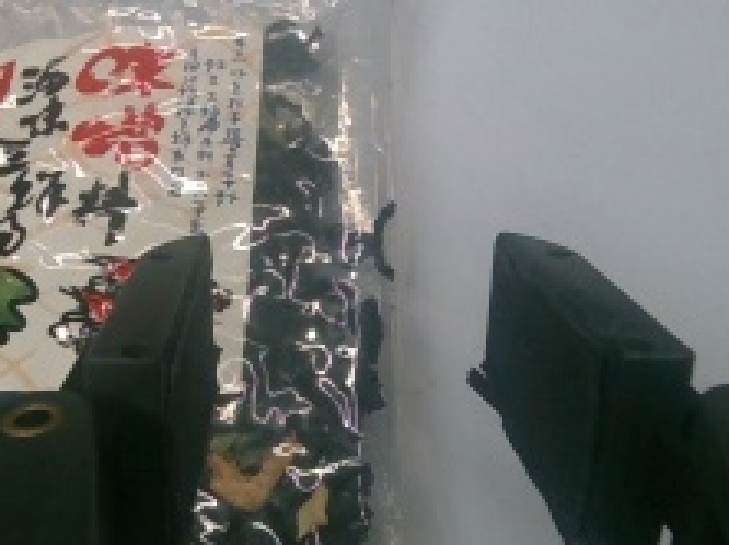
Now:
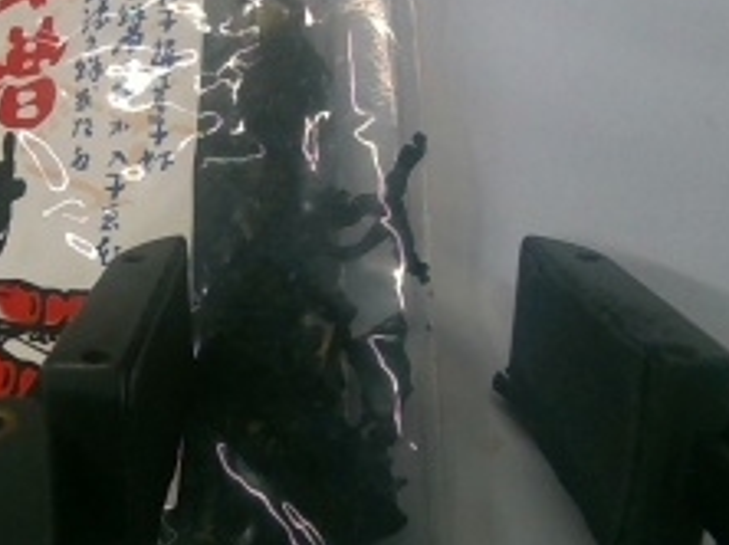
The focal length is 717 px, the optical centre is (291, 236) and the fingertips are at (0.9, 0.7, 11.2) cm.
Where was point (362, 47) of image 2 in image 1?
[356, 150]
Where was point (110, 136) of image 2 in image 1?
[195, 179]
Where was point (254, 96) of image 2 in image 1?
[289, 170]
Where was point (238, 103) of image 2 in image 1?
[278, 172]
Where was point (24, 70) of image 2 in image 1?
[135, 133]
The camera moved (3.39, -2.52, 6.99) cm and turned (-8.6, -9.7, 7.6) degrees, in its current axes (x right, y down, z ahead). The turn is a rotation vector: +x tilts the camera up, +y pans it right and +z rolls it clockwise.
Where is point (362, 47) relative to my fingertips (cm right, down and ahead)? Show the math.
Match in image 1: (356, 150)
Lens distortion: small
With the camera's turn undone = (356, 150) rotated by (8.6, 9.7, -7.6) degrees = (465, 17)
Disparity in x = 465 - 362 = 103 px
Pixels from centre = 465 - 291 = 174 px
Depth = (focal length * move right - pixels from centre * move ahead) / disparity = (717 * 3.39 - 174 * 6.99) / 103 = (2430.63 - 1216.26) / 103 = 1214.37 / 103 = 11.8 cm
Right of the camera = (x - centre x) * depth / focal length = (362 - 291) * 11.8 / 717 = 1.2 cm
Down from the camera = (y - centre y) * depth / focal length = (47 - 236) * 11.8 / 717 = -3.1 cm
Offset = (right, down, depth) - fingertips = (1.2, -3.1, 11.8) - (0.9, 0.7, 11.2) = (0.3, -3.8, 0.6) cm
Between the fingers? no
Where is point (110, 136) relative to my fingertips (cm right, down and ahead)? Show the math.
Match in image 1: (195, 179)
Lens distortion: small
With the camera's turn undone = (195, 179) rotated by (8.6, 9.7, -7.6) degrees = (302, 75)
Disparity in x = 302 - 110 = 192 px
Pixels from centre = 302 - 291 = 11 px
Depth = (focal length * move right - pixels from centre * move ahead) / disparity = (717 * 3.39 - 11 * 6.99) / 192 = (2430.63 - 76.89) / 192 = 2353.74 / 192 = 12.3 cm
Right of the camera = (x - centre x) * depth / focal length = (110 - 291) * 12.3 / 717 = -3.1 cm
Down from the camera = (y - centre y) * depth / focal length = (136 - 236) * 12.3 / 717 = -1.7 cm
Offset = (right, down, depth) - fingertips = (-3.1, -1.7, 12.3) - (0.9, 0.7, 11.2) = (-4.0, -2.4, 1.1) cm
Between the fingers? no
